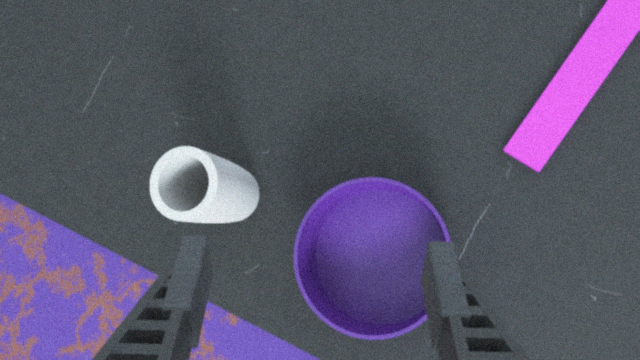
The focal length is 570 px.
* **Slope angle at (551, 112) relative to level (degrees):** 0
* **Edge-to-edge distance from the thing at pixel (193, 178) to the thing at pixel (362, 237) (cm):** 3.8
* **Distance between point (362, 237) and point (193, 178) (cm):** 10.0
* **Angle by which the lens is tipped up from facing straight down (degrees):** 17
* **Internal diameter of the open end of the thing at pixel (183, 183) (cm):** 2.8
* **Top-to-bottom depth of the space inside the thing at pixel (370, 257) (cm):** 2.8
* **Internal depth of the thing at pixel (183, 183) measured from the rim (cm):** 6.0
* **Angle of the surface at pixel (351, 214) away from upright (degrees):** 90
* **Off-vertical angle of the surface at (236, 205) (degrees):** 2
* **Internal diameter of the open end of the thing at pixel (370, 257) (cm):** 7.6
